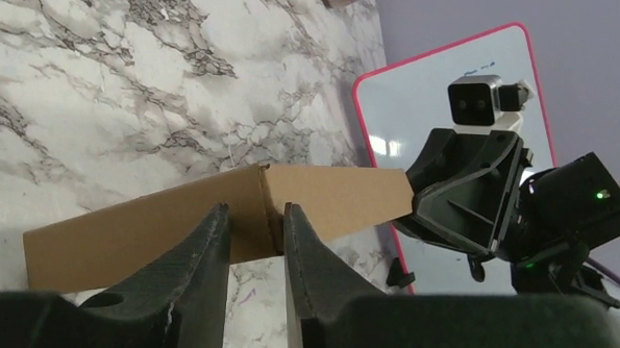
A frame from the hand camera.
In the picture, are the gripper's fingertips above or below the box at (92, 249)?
above

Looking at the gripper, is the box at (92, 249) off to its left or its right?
left

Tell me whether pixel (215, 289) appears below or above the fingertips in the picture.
below

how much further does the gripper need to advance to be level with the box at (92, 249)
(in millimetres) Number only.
9

